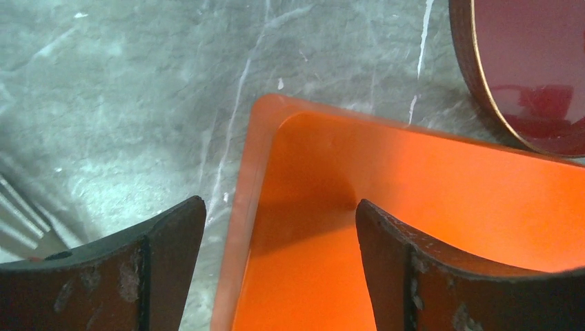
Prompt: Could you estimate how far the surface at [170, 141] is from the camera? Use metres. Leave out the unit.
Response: 0.178

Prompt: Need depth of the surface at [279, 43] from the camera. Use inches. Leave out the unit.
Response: 7.0

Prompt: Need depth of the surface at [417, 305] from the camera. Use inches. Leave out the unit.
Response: 3.0

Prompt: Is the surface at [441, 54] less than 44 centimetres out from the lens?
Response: Yes.

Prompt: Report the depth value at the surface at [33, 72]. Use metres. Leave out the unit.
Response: 0.149

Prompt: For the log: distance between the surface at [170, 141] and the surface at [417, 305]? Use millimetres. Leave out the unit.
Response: 156

